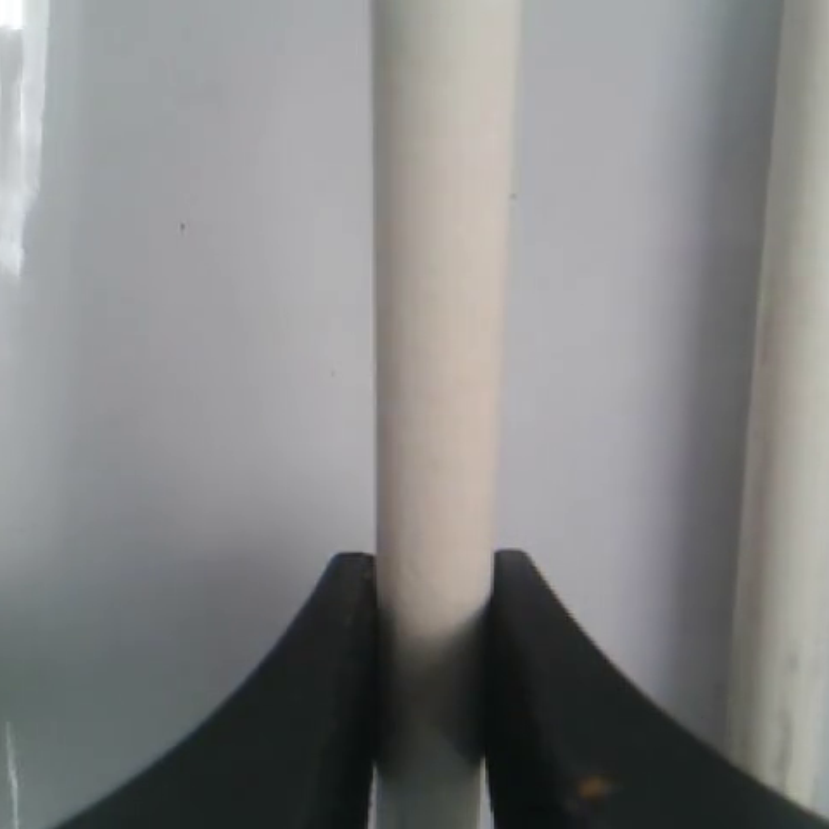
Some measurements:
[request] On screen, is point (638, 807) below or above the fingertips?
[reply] below
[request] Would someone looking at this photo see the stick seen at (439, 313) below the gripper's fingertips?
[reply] no
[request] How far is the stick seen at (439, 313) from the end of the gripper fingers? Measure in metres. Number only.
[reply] 0.054
